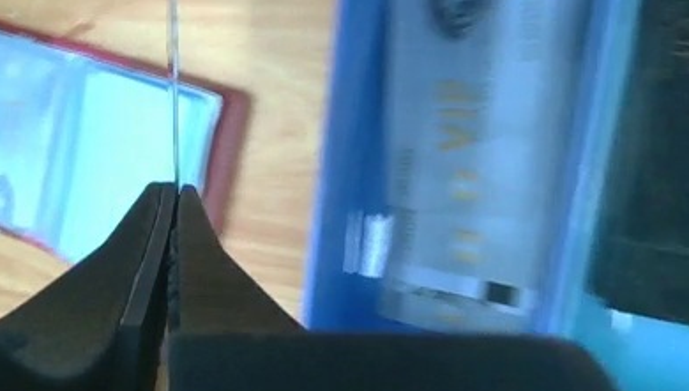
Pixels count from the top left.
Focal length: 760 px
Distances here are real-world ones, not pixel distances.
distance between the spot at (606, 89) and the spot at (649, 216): 6.6 centimeters
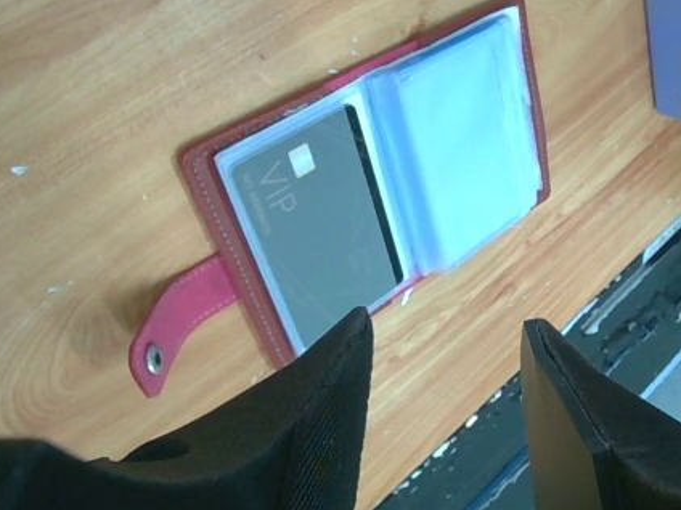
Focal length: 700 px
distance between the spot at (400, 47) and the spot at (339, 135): 4.2 centimeters
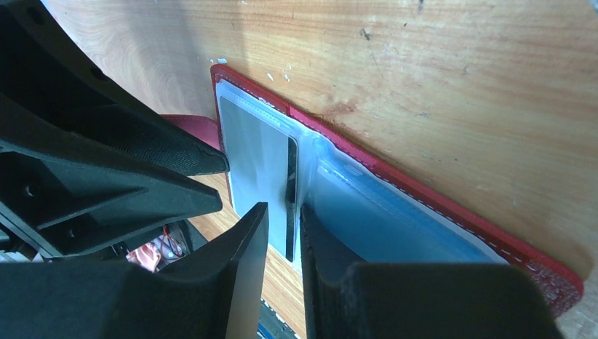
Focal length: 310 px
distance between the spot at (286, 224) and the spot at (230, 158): 5.1 centimeters
